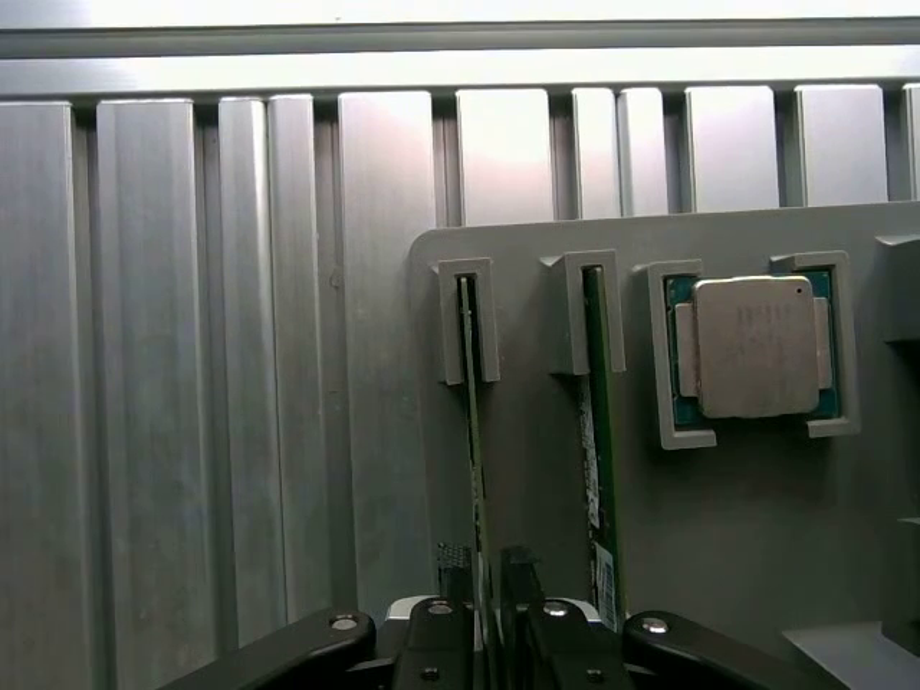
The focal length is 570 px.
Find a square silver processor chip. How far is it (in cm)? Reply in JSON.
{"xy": [755, 322], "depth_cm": 17.2}
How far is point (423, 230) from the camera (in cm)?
18.9
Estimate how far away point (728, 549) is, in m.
0.185
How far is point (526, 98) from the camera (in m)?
0.192
